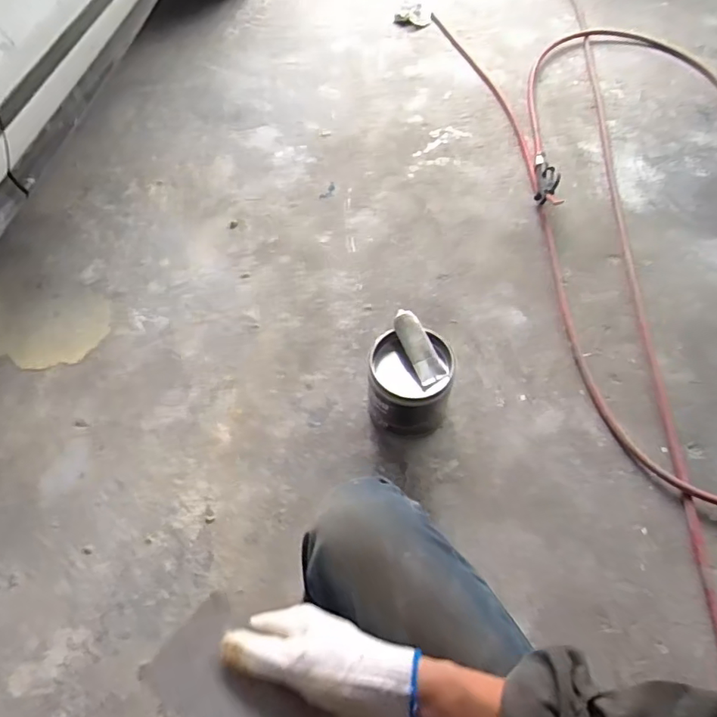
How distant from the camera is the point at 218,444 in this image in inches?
41.12

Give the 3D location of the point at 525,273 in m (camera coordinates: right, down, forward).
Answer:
(0.371, -0.189, 1.224)

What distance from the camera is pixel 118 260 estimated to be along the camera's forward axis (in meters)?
1.292

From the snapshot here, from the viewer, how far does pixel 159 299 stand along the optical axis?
124.3 centimetres

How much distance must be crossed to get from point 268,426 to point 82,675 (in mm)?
485

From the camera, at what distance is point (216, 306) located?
3.962ft

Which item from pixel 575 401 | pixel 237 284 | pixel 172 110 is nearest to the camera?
pixel 575 401

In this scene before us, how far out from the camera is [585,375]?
1.120 m

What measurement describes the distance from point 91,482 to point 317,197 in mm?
815

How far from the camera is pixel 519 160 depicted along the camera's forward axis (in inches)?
57.03

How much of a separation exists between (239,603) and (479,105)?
55.78 inches

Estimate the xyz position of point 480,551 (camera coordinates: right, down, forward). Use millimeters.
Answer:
(211, 333, 950)

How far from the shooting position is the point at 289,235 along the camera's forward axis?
4.382 feet

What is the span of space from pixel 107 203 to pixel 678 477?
55.67 inches

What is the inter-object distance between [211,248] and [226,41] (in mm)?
862

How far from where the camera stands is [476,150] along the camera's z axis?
1503 mm

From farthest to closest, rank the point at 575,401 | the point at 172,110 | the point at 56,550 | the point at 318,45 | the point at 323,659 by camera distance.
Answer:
1. the point at 318,45
2. the point at 172,110
3. the point at 575,401
4. the point at 56,550
5. the point at 323,659

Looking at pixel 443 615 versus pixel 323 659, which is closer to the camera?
pixel 323 659

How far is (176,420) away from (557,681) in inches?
34.18

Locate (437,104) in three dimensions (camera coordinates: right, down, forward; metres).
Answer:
(0.229, -0.734, 1.595)

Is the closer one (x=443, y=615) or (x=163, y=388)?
(x=443, y=615)

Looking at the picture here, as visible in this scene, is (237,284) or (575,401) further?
(237,284)

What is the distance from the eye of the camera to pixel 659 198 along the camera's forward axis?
1.359m
